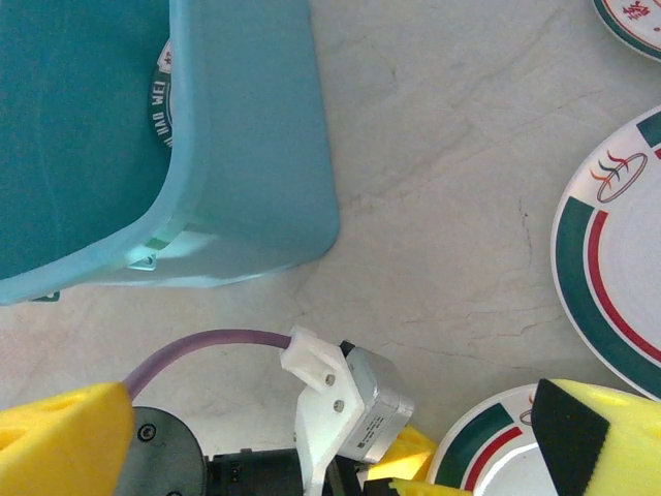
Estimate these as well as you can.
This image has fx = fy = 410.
Query: quick q: point (409,91) under 20 cm from the cam? Return a boolean.
Result: false
Query: What's the z-distance of point (311,254) from the camera (cm)? Roughly is fine.
Result: 33 cm
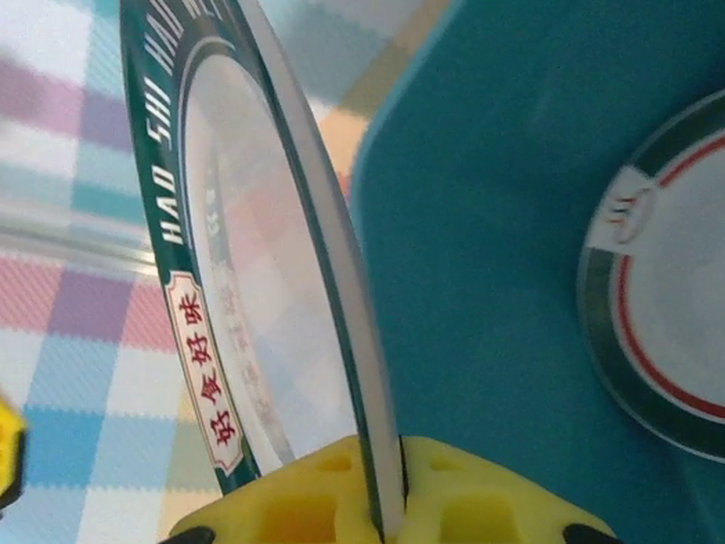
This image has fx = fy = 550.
Query: quick q: point (179,195) under 8 cm from the cam? Return a boolean.
Result: false
Query: What's the z-distance of point (653,353) from the camera (cm)? Roughly is fine.
Result: 28 cm
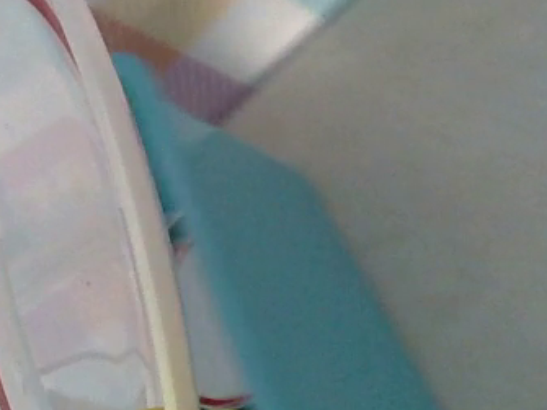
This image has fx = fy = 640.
Query: quick q: point (231,113) under 25 cm from the cam? Return a boolean.
Result: false
Query: What's the z-distance of point (43,409) from the camera (cm)? Roughly is fine.
Result: 18 cm
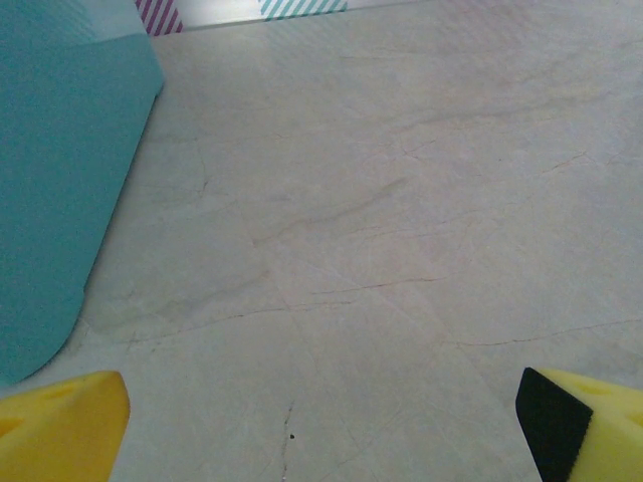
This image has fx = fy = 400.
Query: quick q: point (305,76) under 14 cm from the cam? Return a boolean.
Result: false
Query: What's the z-distance of point (598,318) from the camera (cm)? Roughly is fine.
Result: 16 cm
